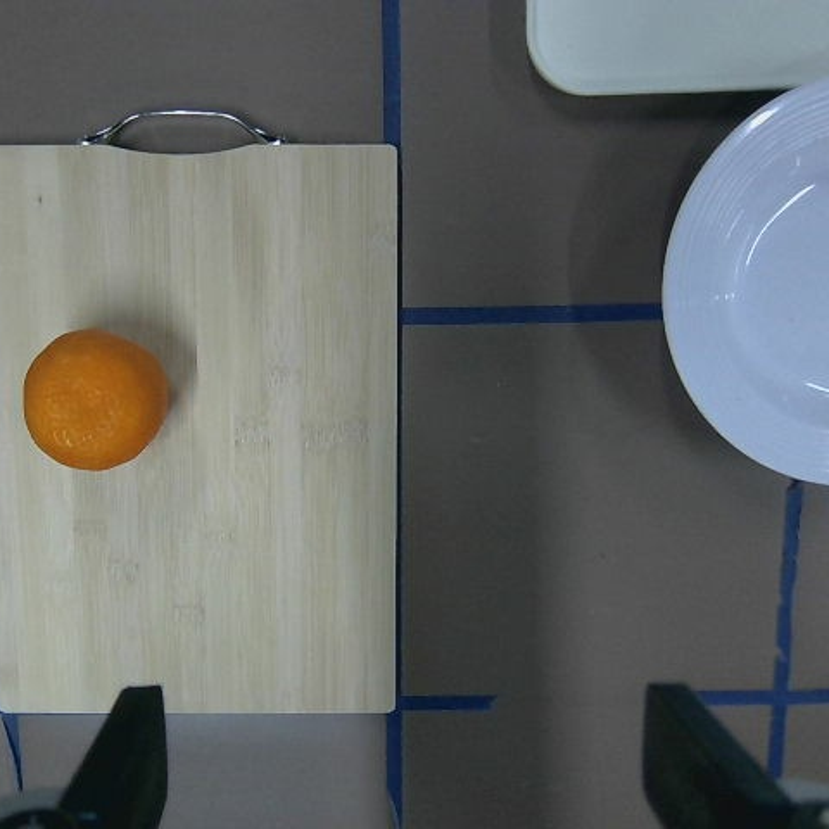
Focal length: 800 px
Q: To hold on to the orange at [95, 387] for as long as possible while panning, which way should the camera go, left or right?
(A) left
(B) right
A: (A)
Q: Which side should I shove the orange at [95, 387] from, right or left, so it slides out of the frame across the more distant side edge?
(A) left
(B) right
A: (A)
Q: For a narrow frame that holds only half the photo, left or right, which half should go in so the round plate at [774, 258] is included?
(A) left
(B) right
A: (B)
